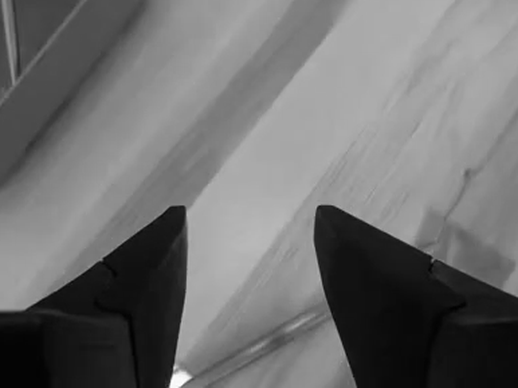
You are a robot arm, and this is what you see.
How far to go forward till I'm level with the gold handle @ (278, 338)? About 5.6cm
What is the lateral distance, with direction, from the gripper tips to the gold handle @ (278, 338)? Right: 1.9cm
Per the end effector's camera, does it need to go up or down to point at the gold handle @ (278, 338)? Down
